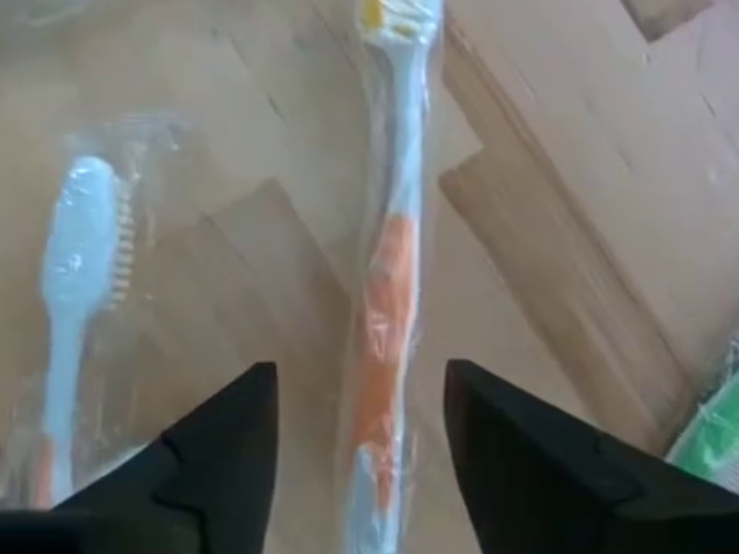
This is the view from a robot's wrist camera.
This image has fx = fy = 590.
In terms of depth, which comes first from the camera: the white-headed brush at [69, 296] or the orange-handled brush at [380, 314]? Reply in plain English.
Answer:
Should be the white-headed brush.
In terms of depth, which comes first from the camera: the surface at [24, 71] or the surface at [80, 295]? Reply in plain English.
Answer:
Should be the surface at [80, 295].
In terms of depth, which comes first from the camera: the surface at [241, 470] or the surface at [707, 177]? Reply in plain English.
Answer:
Should be the surface at [241, 470].
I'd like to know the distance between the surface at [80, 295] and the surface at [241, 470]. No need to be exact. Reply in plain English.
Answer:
About 56 mm.
